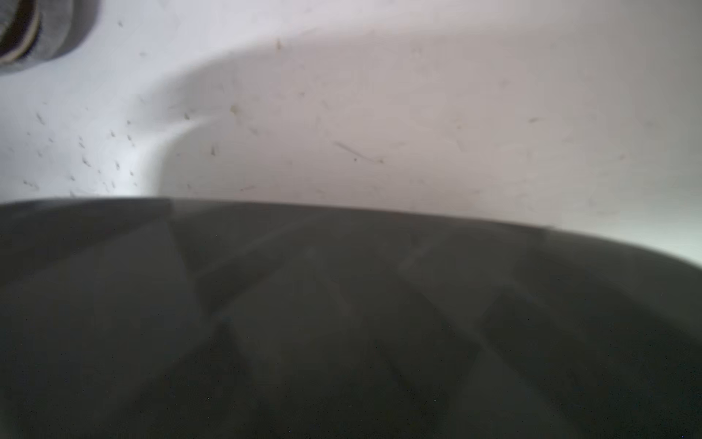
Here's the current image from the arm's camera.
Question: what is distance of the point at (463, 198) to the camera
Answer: Close to 8.4 centimetres.

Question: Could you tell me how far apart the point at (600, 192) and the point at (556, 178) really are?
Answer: I get 1.5 centimetres.

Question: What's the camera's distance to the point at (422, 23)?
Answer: Close to 7.0 centimetres.

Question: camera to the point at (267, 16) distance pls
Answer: Its depth is about 7.4 centimetres.

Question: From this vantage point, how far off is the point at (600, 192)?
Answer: Roughly 7.8 centimetres.

